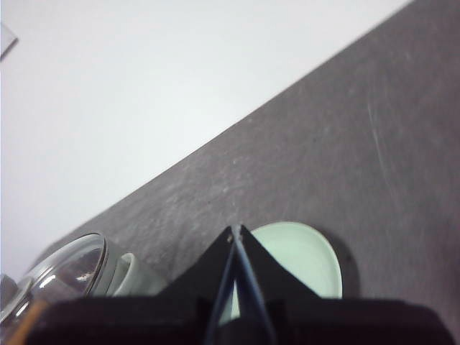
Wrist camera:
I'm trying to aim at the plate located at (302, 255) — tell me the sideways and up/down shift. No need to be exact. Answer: right: 75 mm; down: 146 mm
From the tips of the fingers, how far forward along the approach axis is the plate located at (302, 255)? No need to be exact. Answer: around 187 mm
